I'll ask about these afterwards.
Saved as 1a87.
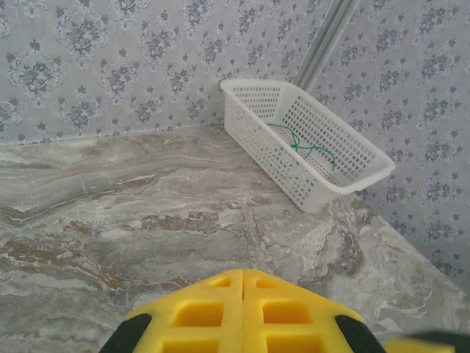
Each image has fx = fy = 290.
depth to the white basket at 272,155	54.8cm
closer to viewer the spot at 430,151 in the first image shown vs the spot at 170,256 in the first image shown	The spot at 170,256 in the first image shown
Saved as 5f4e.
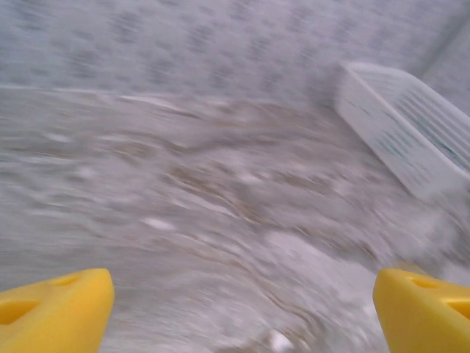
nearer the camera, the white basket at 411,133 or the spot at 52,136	The spot at 52,136
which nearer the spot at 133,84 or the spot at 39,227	The spot at 39,227
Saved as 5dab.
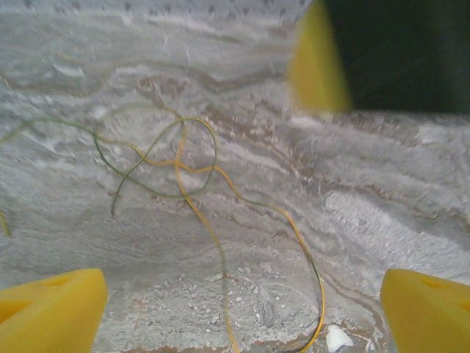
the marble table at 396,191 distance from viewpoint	30.8cm
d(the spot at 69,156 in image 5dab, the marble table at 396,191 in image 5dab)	32.7cm
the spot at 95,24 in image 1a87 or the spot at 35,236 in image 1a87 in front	The spot at 35,236 in image 1a87
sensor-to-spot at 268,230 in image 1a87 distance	48.4cm
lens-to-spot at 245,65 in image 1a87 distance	63.1cm
